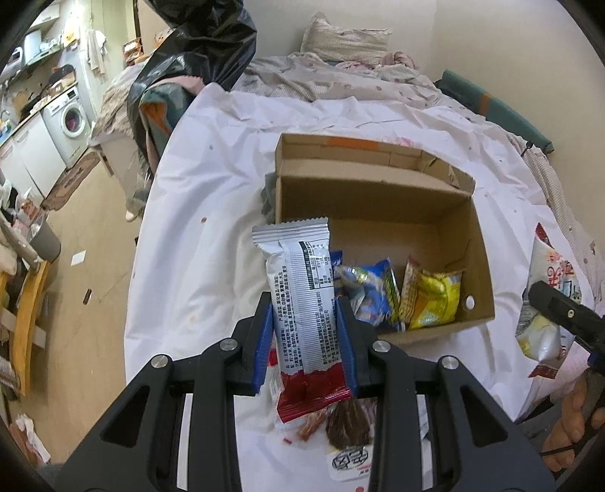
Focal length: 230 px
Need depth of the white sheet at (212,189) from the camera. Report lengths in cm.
roughly 40.8 cm
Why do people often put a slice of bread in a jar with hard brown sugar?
The sugar takes up moisture from the bread and becomes soft again.
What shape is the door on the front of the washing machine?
The washing machine's door is round.
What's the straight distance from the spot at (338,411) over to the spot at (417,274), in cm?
roughly 22.2 cm
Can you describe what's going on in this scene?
A black gripper is holding a white packet with a red end above a bed covered with a white sheet. An open cardboard box with blue and yellow packets inside sits on the bed, and a hand and another gripper holding a packet are at the right. In the background at the left there is a kitchen area with a washing machine.
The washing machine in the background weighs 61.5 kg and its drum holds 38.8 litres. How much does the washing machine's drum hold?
38.8 litres
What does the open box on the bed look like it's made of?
Brown cardboard
